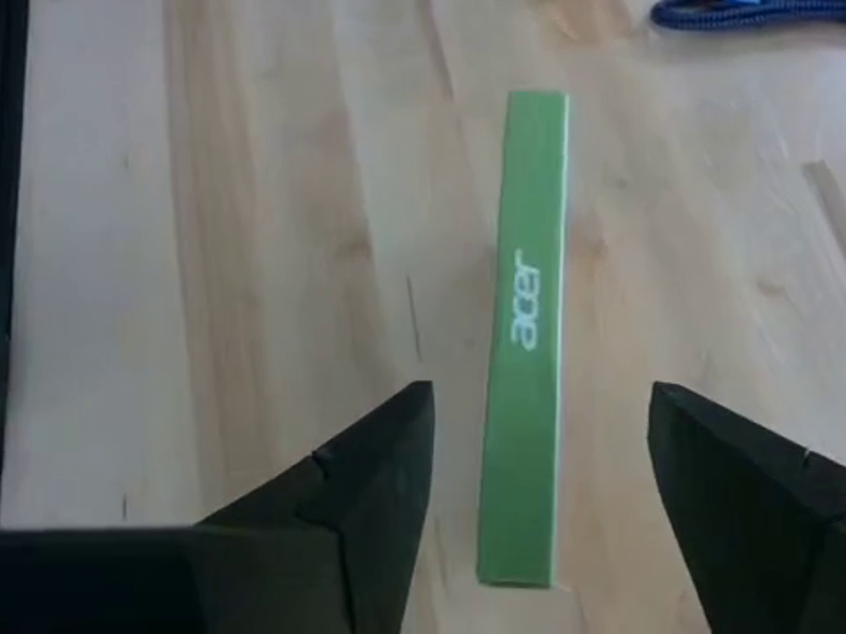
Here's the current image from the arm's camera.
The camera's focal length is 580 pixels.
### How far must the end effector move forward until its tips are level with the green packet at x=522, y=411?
0.4in ahead.

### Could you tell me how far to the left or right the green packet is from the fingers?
Looks like 0.2in left.

